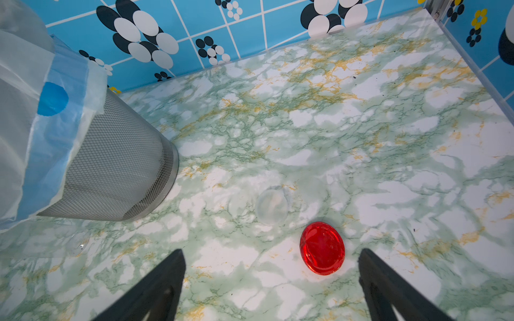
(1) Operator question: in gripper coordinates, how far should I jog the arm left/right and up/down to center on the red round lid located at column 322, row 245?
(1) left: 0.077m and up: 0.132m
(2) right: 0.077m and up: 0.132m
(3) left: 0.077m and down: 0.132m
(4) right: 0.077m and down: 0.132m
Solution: (4)
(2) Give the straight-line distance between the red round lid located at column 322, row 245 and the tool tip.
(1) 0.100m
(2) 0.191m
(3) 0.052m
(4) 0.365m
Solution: (2)
